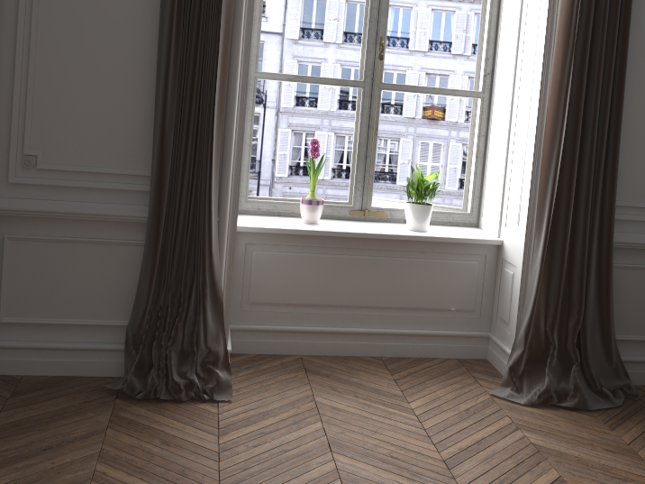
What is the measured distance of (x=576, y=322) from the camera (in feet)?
13.2

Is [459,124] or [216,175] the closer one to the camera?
[216,175]

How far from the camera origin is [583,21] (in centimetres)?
379

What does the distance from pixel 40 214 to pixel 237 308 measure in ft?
3.74

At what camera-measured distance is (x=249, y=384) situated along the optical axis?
3.95 metres

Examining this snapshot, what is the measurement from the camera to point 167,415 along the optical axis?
11.6 ft

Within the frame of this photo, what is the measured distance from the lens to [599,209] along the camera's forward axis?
4034 mm

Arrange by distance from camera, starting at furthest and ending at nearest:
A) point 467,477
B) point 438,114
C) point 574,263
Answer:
1. point 438,114
2. point 574,263
3. point 467,477

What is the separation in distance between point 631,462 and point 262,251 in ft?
6.69

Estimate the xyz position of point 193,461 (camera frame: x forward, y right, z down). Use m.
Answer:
(3.16, -0.48, 0.81)

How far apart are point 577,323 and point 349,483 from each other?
159cm

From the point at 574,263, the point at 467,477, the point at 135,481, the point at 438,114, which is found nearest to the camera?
the point at 135,481

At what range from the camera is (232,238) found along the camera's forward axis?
3896 millimetres

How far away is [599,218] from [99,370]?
8.44ft

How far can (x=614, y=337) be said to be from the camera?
420 centimetres

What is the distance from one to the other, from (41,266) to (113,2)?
1.26 metres

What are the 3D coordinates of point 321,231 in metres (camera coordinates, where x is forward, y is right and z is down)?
(4.26, -0.01, -0.06)

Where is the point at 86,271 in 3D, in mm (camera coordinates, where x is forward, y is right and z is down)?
(3835, -1099, 132)

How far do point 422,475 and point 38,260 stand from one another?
6.50 ft

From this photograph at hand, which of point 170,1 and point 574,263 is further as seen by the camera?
point 574,263

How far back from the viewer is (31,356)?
3.86m

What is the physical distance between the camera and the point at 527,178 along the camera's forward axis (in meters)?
4.10
